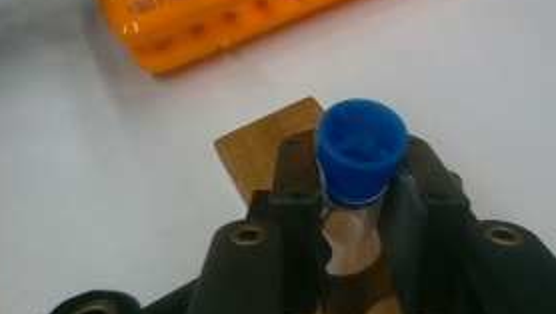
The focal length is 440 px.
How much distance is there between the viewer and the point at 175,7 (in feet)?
0.79

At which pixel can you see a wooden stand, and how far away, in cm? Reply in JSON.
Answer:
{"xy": [265, 151], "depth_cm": 13.0}

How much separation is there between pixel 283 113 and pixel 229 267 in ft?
0.26

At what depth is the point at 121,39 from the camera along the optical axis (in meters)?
0.24

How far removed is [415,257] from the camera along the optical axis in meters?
0.07

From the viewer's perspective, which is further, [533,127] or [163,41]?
[163,41]

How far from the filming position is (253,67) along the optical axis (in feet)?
0.90

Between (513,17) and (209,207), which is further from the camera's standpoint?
(513,17)

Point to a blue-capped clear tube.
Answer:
[361,147]

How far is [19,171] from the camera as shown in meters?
0.25

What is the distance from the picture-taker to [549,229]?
0.19 metres

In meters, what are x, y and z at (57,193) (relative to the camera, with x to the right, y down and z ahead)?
(-0.116, 0.019, 0.238)

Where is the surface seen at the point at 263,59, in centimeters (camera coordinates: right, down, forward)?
(-0.9, -6.3, 27.7)

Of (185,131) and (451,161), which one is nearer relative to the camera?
(451,161)

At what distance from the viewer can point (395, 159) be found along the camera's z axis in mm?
73

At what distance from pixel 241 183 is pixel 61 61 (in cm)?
23.4

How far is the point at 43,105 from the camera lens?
27.8 cm

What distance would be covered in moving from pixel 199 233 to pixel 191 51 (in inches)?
4.37

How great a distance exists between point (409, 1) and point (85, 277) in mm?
257
